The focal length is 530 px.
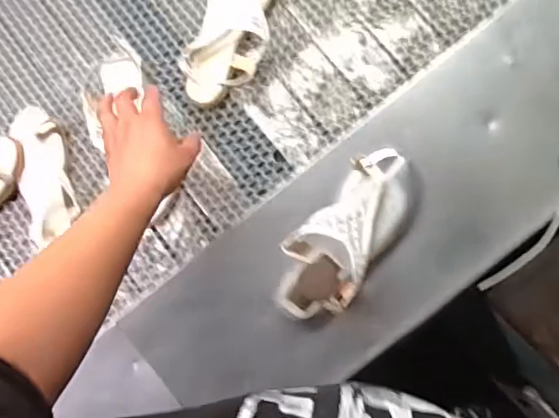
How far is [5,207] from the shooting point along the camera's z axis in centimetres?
75.8

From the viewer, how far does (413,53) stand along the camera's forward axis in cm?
71.9

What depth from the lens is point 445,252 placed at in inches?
26.11

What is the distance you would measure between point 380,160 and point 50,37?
1.702 ft

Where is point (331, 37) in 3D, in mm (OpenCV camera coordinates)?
(71, -233, 738)

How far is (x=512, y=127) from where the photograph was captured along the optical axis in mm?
665

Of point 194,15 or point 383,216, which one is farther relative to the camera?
point 194,15

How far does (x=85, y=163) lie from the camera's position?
753 millimetres

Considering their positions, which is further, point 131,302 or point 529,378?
point 529,378

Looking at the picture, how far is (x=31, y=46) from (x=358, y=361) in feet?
2.139

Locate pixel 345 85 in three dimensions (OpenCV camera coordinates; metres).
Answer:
(0.089, -0.166, 0.724)

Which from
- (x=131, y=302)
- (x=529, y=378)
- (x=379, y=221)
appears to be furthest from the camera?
(x=529, y=378)

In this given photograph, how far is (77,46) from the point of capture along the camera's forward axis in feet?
2.553

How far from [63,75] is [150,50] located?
0.134m

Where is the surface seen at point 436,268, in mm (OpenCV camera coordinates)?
(196, 76, 661)

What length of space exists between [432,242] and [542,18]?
1.032 feet

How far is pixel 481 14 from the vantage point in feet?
2.338

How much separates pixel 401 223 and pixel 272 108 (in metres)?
0.236

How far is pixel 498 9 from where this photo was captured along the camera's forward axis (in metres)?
0.709

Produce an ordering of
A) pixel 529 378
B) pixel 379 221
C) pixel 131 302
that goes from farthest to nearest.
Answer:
pixel 529 378 > pixel 131 302 > pixel 379 221

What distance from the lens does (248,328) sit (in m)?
0.662

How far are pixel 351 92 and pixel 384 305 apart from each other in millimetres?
286

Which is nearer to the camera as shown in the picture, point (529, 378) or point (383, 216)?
point (383, 216)
